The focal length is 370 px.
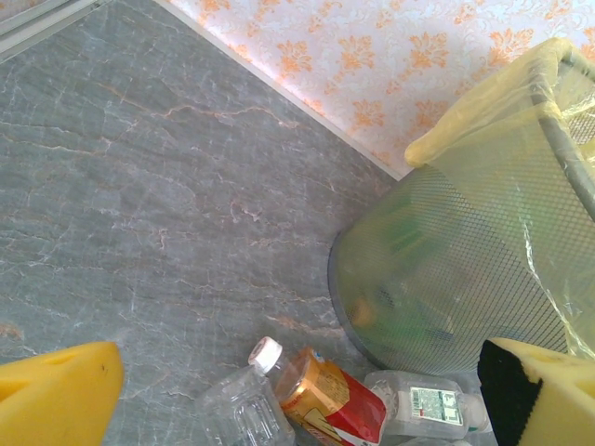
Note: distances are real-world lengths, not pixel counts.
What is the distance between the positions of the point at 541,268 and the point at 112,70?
0.460 m

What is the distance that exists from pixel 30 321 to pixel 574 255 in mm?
378

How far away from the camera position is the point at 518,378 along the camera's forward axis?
0.076 metres

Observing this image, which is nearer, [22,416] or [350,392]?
[22,416]

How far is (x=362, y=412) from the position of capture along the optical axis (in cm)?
32.0

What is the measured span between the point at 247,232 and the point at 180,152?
11.9 centimetres

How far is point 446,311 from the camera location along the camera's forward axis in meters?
0.309

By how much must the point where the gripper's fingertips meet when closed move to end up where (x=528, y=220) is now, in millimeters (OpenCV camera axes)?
(145, -37, 131)

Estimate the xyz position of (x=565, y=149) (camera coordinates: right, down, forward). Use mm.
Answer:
(156, -43, 207)

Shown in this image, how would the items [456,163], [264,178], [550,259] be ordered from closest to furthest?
[550,259] → [456,163] → [264,178]

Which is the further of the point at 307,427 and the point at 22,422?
the point at 307,427

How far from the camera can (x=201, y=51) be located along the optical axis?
504 mm

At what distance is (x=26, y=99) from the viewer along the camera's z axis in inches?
14.00

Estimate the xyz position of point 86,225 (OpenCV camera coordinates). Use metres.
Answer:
(-0.189, 0.001, 0.333)

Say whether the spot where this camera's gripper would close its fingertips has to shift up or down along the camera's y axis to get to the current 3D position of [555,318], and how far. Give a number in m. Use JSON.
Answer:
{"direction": "down", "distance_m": 0.024}

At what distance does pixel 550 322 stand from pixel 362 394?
0.170 m

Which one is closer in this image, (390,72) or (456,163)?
(456,163)

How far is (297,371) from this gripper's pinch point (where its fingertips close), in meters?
0.247

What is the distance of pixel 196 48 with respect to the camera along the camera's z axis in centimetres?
50.2

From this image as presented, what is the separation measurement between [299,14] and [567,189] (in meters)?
0.422

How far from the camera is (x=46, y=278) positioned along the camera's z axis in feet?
0.982

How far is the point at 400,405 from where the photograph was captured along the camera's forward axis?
344 millimetres

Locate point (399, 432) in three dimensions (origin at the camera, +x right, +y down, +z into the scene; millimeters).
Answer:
(100, 197, 343)

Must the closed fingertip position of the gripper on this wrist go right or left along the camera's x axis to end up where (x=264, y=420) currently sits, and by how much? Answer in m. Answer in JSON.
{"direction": "left", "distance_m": 0.025}

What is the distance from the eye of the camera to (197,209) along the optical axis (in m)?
0.395

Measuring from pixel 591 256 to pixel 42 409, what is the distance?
250 millimetres

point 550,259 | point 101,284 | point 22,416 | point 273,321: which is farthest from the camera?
point 273,321
